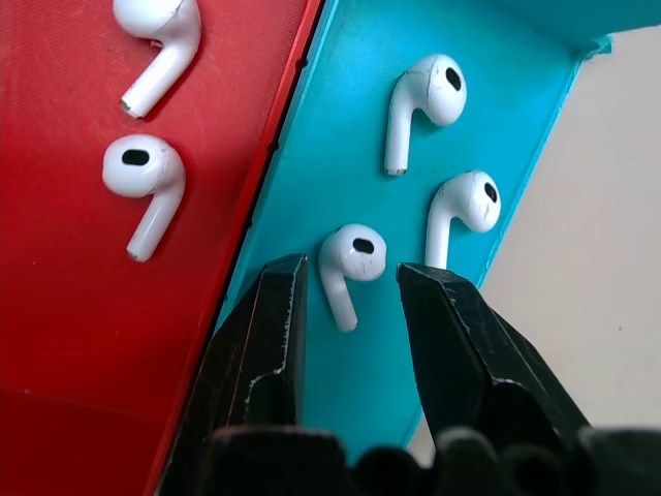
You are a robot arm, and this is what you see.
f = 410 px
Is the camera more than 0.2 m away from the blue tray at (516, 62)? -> no
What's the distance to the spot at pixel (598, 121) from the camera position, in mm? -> The spot at pixel (598, 121) sits about 122 mm away.
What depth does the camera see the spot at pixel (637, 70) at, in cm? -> About 12.0 cm from the camera.
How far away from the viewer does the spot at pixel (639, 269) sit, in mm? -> It's roughly 135 mm from the lens.
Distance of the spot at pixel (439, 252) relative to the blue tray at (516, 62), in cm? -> Looks like 5.7 cm.
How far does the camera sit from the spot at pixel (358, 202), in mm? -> About 114 mm from the camera.
